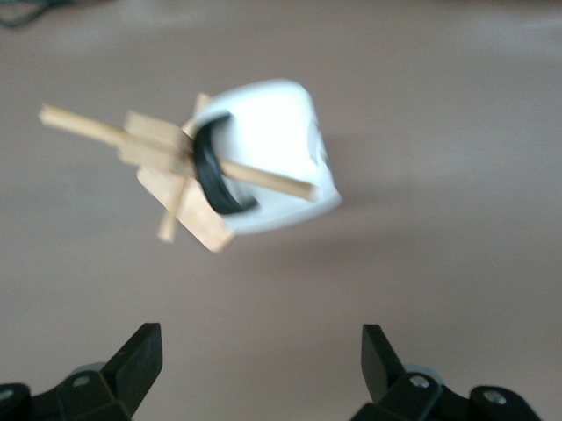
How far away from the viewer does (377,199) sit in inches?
21.03

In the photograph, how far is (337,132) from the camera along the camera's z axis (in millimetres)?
522

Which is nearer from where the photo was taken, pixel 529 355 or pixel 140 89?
pixel 140 89

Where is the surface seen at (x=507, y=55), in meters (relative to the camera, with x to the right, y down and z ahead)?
(0.360, -0.255, 0.542)

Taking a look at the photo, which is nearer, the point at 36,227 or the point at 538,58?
the point at 36,227

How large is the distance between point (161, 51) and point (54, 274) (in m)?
0.36

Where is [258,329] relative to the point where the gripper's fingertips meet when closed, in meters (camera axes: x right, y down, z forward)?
(-0.029, 0.117, 0.363)

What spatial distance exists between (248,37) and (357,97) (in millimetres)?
186

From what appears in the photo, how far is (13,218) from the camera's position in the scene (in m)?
0.48

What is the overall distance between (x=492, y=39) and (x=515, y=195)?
0.25 meters

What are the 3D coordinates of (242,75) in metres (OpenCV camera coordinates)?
(-0.061, -0.206, 0.503)

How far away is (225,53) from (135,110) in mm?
155

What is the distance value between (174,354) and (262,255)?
7.95 inches

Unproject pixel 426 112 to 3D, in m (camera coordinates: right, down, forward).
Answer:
(0.225, -0.160, 0.534)

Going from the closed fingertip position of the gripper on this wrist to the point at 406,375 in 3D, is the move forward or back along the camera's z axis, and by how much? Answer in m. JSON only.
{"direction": "back", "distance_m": 0.055}

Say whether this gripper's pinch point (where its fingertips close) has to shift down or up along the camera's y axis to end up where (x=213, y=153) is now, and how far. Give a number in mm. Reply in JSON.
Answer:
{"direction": "up", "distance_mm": 97}

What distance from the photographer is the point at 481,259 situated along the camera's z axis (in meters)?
0.56

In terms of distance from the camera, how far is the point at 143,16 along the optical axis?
485 mm

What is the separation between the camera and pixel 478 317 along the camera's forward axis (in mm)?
562

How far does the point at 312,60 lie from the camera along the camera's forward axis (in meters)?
0.51

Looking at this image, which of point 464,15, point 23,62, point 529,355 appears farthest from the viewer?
point 529,355

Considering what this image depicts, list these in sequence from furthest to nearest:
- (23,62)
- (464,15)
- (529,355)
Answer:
(529,355) → (464,15) → (23,62)

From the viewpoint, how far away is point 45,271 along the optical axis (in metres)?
0.49

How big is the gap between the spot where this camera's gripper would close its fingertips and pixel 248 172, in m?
0.09

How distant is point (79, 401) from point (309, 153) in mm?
171

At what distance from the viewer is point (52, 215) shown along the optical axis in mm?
488
